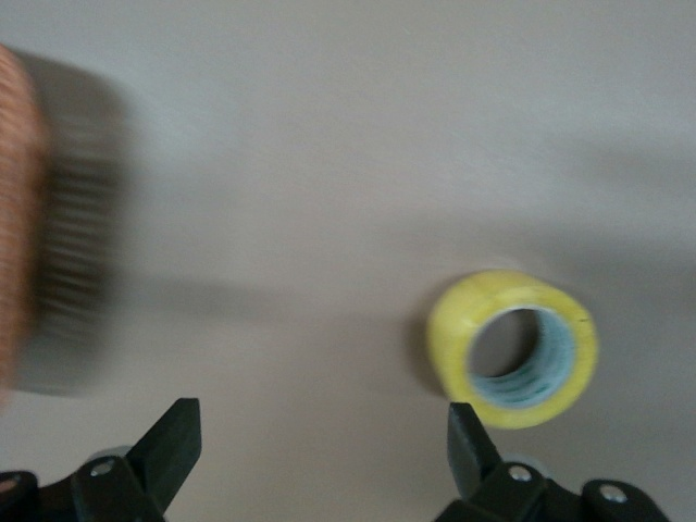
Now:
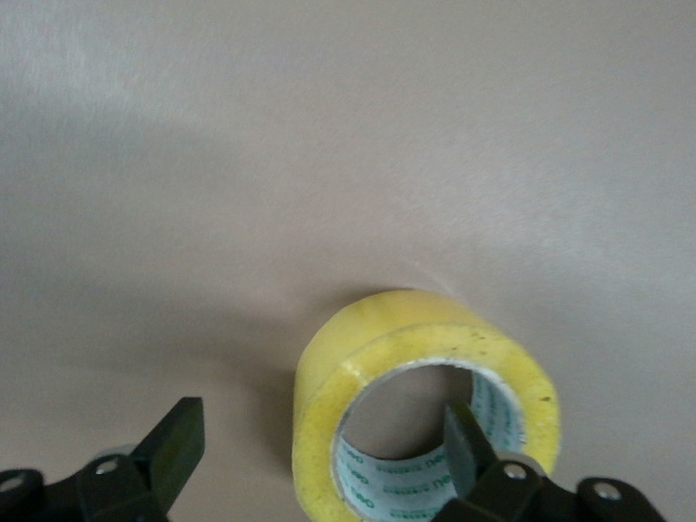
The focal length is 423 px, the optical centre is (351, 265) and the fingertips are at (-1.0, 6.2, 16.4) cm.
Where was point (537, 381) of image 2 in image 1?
[578, 310]
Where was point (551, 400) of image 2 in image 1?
[589, 320]
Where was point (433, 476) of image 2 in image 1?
[523, 381]
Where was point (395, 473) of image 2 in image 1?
[500, 383]
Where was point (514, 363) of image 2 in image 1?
[562, 302]
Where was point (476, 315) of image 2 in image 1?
[535, 278]
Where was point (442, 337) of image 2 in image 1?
[516, 294]
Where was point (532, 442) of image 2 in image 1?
[579, 347]
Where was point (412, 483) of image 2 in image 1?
[510, 386]
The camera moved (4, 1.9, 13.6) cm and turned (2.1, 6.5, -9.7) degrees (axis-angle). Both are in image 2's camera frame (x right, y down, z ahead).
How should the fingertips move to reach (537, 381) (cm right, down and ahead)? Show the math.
Match in image 1: (578, 310)
Lens distortion: small
With the camera's turn undone = (578, 310) rotated by (-2.1, -6.5, 9.7) degrees = (509, 355)
Shift in x = 509 - 537 = -28 px
Pixels from centre = 509 - 351 = 158 px
Depth = (focal length * move right - pixels from centre * move ahead) / shift = (423 * 4 - 158 * 13.6) / (-28) = (1692 - 2148.8) / (-28) = -456.8 / (-28) = 16.3 cm
Right of the camera = (x - centre x) * depth / focal length = (537 - 351) * 16.3 / 423 = 7.2 cm
Down from the camera = (y - centre y) * depth / focal length = (381 - 265) * 16.3 / 423 = 4.5 cm
Offset = (right, down, depth) - fingertips = (7.2, 4.5, 16.3) - (-1.0, 6.2, 16.4) = (8.2, -1.7, -0.1) cm
If I closed now, would that point be between the fingertips? no
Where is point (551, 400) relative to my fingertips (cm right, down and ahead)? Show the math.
Match in image 1: (589, 320)
Lens distortion: small
With the camera's turn undone = (589, 320) rotated by (-2.1, -6.5, 9.7) degrees = (518, 366)
Shift in y = 366 - 400 = -34 px
Pixels from centre = 366 - 265 = 101 px
Depth = (focal length * move down - pixels from centre * move ahead) / shift = (423 * 1.9 - 101 * 13.6) / (-34) = (803.7 - 1373.6) / (-34) = -569.9 / (-34) = 16.8 cm
Right of the camera = (x - centre x) * depth / focal length = (551 - 351) * 16.8 / 423 = 7.9 cm
Down from the camera = (y - centre y) * depth / focal length = (400 - 265) * 16.8 / 423 = 5.4 cm
Offset = (right, down, depth) - fingertips = (7.9, 5.4, 16.8) - (-1.0, 6.2, 16.4) = (8.9, -0.8, 0.4) cm
If I closed now, would that point be between the fingertips? no
